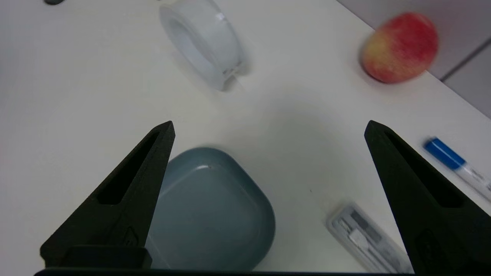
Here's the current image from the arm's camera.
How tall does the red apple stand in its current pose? 71 millimeters.
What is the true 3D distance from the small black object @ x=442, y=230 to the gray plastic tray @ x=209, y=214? 222 millimeters.
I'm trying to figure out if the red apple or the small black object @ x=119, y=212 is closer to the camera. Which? The small black object.
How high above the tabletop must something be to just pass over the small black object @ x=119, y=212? 214 millimeters.
